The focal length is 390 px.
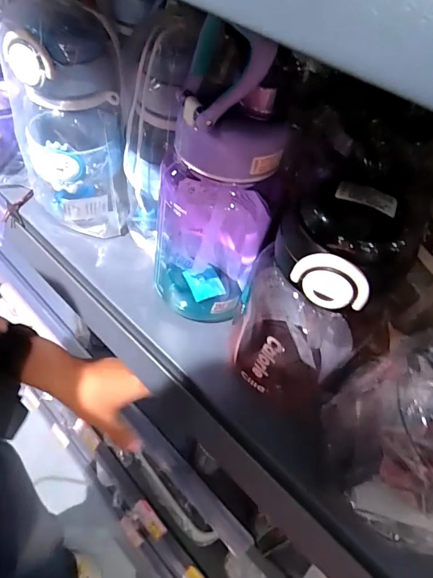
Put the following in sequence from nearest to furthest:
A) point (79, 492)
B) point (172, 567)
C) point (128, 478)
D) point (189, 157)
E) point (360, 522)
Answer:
point (189, 157) < point (360, 522) < point (128, 478) < point (172, 567) < point (79, 492)

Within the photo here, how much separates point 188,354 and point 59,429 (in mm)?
890

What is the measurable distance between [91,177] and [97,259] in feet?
0.268

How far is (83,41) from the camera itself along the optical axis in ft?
0.902

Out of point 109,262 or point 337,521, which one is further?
point 109,262

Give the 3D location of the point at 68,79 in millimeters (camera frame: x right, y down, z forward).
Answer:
(-115, -165, 286)

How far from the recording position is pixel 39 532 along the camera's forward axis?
580mm

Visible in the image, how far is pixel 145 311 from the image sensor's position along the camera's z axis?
361 millimetres

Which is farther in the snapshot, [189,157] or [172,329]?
[172,329]

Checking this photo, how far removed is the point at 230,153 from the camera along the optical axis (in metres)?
0.227

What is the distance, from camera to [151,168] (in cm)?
33.4

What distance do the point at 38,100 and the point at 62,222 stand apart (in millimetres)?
131

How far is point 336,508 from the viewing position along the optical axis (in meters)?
0.286

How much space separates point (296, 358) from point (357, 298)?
5.60 inches

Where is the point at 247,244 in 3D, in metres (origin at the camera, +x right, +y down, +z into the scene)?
(0.027, -0.041, 0.355)

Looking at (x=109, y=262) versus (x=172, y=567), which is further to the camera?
(x=172, y=567)

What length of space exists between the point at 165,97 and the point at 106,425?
29.3 centimetres

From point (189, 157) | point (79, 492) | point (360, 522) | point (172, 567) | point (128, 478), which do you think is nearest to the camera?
point (189, 157)

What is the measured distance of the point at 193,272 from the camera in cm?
37.6

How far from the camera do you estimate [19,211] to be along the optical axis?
402mm

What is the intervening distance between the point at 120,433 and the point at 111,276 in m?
0.149

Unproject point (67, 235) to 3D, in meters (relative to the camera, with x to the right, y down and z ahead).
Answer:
(-0.154, -0.056, 0.395)

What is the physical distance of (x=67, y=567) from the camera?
99.5 cm
